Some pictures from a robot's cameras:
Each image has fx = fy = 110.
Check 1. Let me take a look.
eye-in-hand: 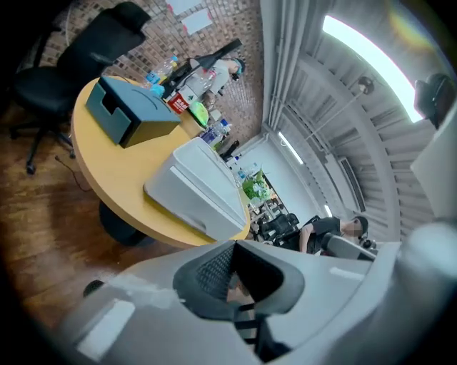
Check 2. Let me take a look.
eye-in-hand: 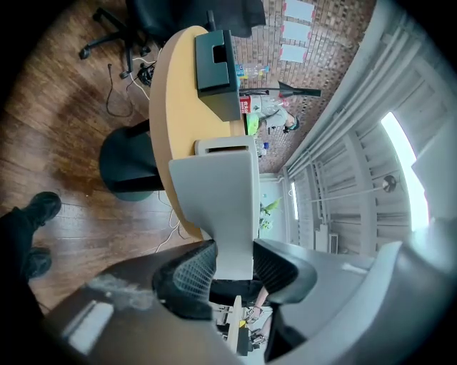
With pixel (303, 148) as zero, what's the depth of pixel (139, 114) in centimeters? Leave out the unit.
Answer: -182.9
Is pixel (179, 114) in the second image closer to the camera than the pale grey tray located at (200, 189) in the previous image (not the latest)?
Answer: Yes
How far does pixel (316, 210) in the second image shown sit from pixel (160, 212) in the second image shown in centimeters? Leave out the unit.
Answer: 321.2
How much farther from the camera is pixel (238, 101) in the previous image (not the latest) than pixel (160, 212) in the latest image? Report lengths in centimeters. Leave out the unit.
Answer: 107.8
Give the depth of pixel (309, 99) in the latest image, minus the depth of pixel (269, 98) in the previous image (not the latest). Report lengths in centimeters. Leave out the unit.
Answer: -102.0
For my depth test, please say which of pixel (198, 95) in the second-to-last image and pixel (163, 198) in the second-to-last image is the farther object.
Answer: pixel (198, 95) in the second-to-last image
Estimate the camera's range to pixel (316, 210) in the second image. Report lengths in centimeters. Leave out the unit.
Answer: 231.8
